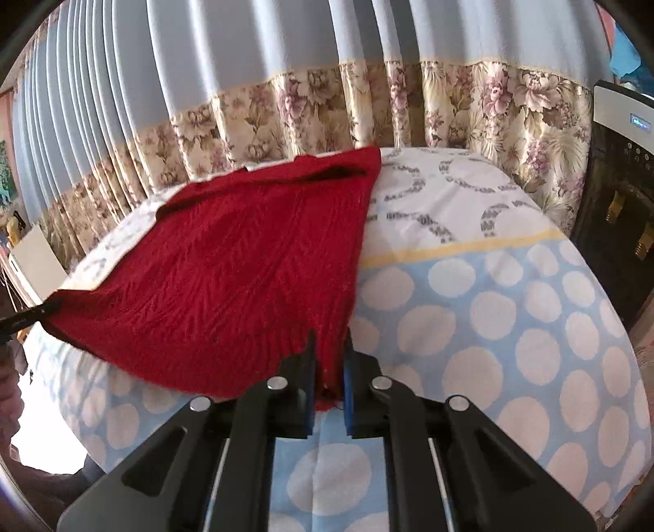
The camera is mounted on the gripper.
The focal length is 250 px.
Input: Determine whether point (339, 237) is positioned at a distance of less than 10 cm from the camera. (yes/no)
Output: No
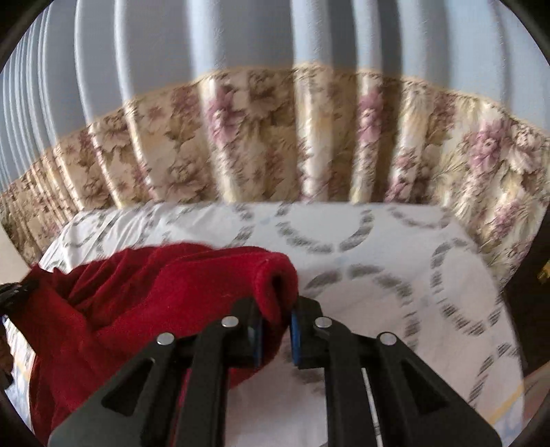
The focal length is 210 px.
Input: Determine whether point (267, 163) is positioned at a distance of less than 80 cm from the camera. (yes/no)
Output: Yes
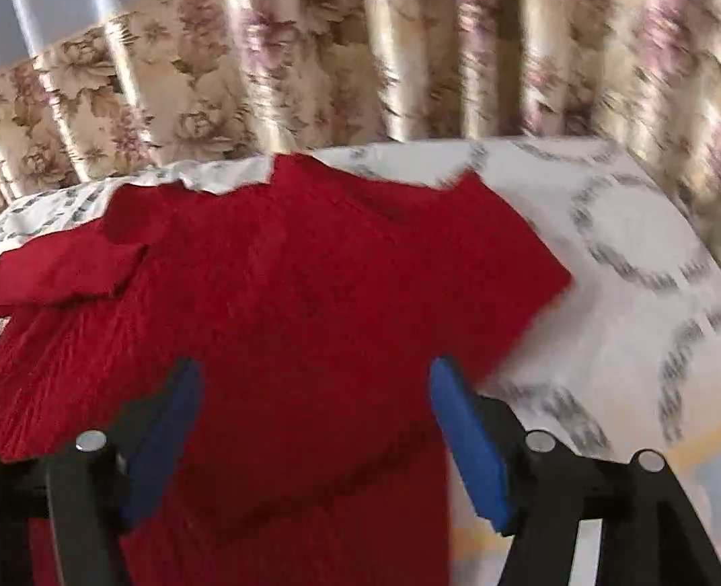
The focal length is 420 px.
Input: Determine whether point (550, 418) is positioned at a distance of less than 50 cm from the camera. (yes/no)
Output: Yes
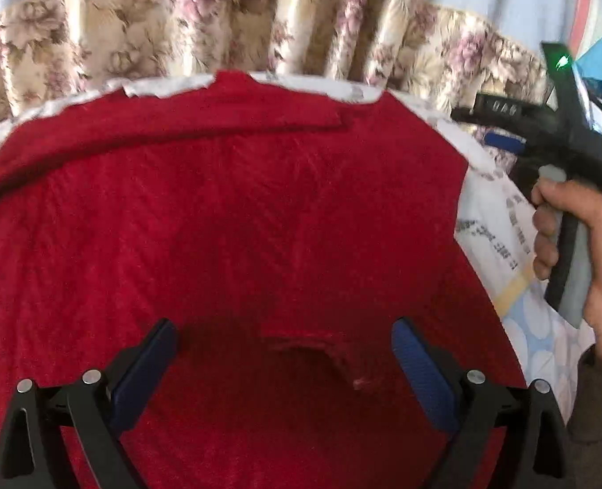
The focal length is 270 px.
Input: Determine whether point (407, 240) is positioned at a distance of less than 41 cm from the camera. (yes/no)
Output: Yes
